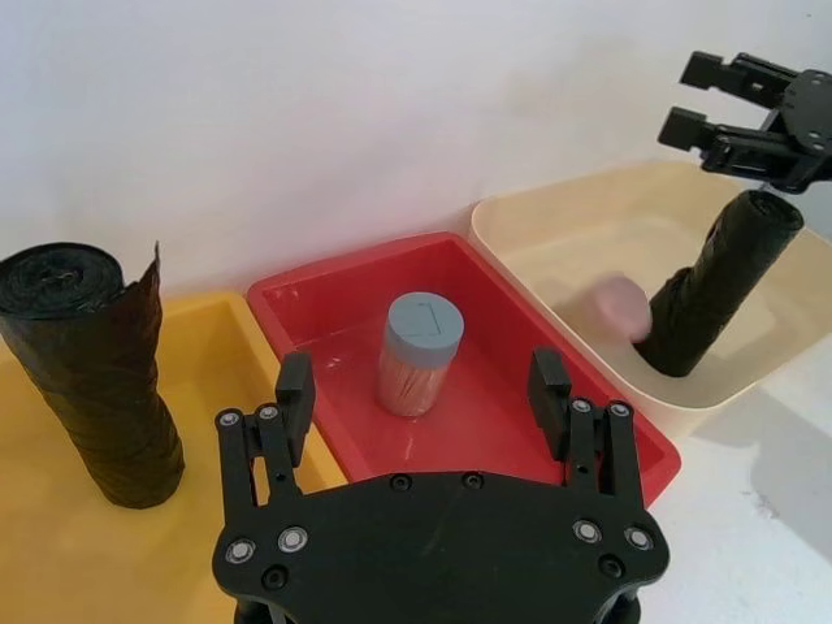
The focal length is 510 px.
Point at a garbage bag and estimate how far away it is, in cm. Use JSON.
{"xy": [715, 280], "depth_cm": 40.1}
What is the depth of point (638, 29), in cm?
43.4
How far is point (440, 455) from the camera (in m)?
0.36
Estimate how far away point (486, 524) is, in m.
0.11
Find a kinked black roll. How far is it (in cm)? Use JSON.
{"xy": [98, 378], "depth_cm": 21.1}
